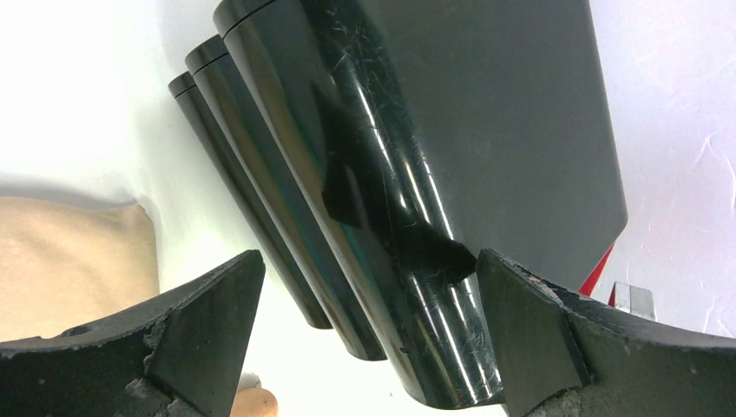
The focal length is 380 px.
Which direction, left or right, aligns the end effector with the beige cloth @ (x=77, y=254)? Left
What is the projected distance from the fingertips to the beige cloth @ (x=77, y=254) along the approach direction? About 30 mm
